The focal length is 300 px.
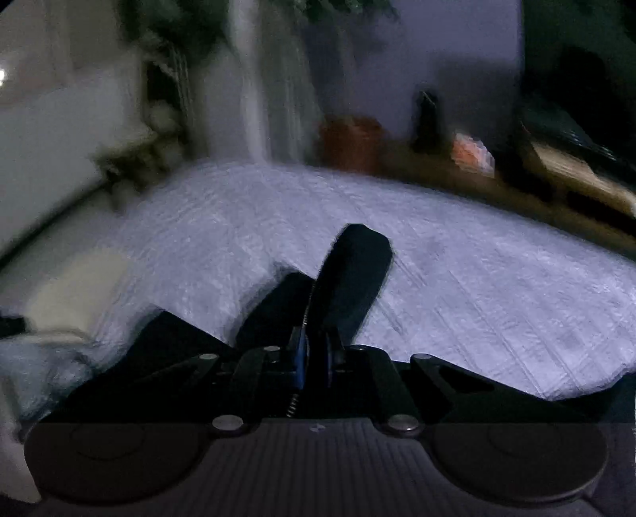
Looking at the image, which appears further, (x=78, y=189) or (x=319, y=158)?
(x=78, y=189)

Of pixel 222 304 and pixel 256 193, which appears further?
pixel 256 193

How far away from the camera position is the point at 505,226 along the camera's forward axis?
40.9 centimetres

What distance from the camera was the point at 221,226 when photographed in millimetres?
451

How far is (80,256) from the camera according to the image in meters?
0.43

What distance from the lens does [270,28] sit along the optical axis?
82.1 centimetres

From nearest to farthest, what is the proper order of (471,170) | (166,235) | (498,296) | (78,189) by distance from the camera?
(498,296)
(166,235)
(471,170)
(78,189)

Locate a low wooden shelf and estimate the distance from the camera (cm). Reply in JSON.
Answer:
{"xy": [557, 175], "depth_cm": 61.4}

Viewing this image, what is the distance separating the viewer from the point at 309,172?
58.4 centimetres

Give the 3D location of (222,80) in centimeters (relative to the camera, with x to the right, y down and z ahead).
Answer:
(-37.9, -73.7, 95.4)

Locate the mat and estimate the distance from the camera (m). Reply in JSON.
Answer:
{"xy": [477, 278], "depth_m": 0.328}

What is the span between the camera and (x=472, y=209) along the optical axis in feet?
1.47

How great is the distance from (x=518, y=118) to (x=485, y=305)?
0.78m

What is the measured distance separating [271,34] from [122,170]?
80.4 cm

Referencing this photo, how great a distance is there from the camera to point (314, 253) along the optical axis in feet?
1.25

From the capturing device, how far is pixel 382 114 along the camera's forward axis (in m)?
1.15

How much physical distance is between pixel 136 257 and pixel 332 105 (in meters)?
1.14

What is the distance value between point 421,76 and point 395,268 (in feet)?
3.44

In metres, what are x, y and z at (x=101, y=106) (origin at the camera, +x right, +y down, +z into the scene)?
(-1.679, -1.253, 1.573)
